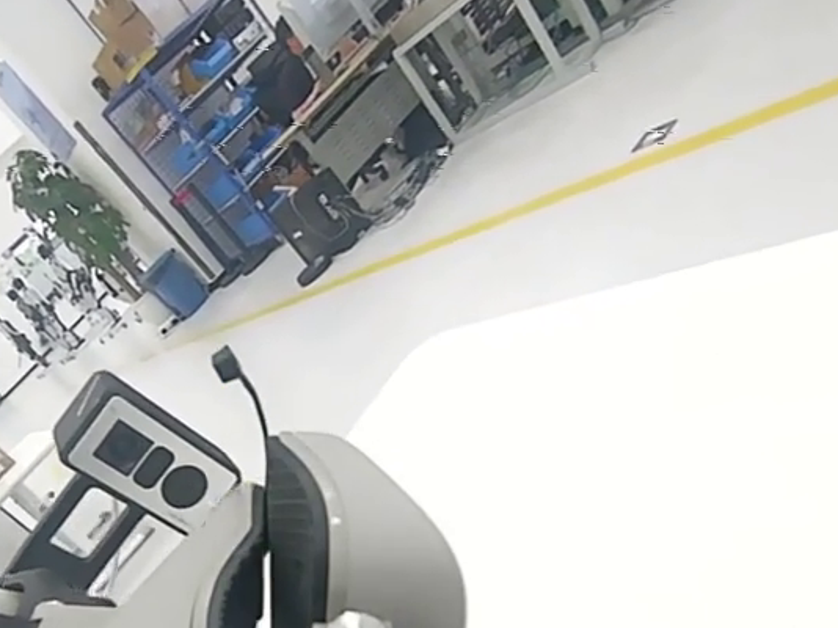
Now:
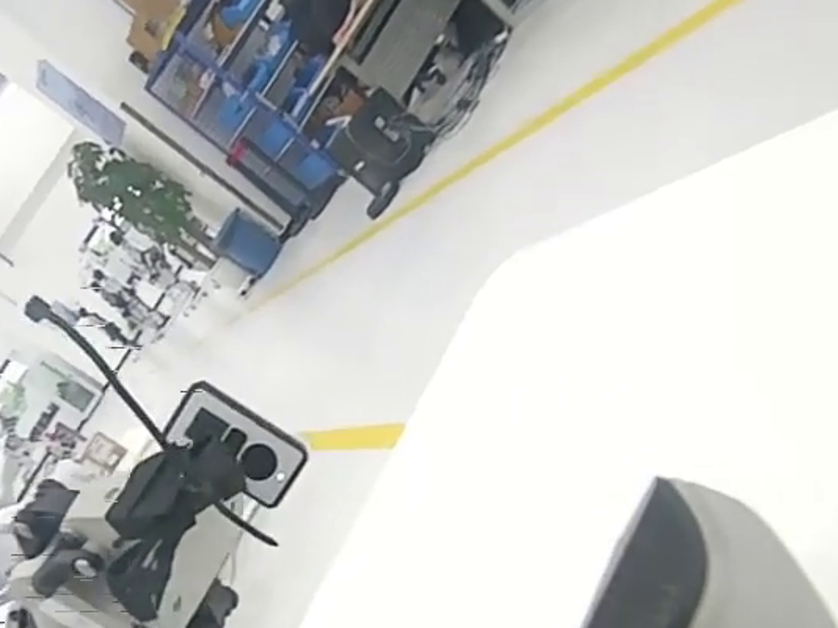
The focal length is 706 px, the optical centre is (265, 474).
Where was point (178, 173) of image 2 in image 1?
[120, 202]
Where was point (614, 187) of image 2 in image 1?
[524, 302]
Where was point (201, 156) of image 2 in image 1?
[146, 191]
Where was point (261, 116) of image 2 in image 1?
[211, 168]
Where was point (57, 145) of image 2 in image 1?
[0, 146]
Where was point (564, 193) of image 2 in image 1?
[480, 298]
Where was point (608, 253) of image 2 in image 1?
[531, 343]
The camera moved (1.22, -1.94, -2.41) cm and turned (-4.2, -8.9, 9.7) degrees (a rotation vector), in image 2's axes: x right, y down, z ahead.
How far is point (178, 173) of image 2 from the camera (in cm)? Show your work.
In image 1: (120, 202)
Lens distortion: small
Without the rotation = (120, 202) rotated by (4.2, 8.9, -9.7) degrees = (181, 168)
Shift in y = 168 - 173 = -5 px, too small to triangulate
Depth by eye: about 474.5 cm
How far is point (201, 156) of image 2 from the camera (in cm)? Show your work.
In image 1: (146, 191)
Lens distortion: small
Without the rotation = (146, 191) rotated by (4.2, 8.9, -9.7) degrees = (204, 151)
Shift in y = 151 - 156 = -5 px, too small to triangulate
Depth by eye: about 448.1 cm
